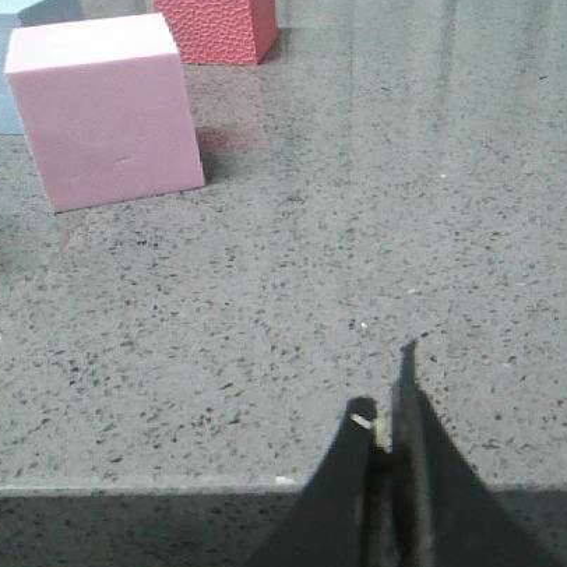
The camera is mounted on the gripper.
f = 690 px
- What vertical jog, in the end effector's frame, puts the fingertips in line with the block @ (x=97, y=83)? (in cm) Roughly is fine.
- up: 4 cm
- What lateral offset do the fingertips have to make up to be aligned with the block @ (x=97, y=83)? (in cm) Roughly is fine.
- left: 11 cm
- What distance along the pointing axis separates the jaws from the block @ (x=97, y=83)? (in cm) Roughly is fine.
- roughly 17 cm
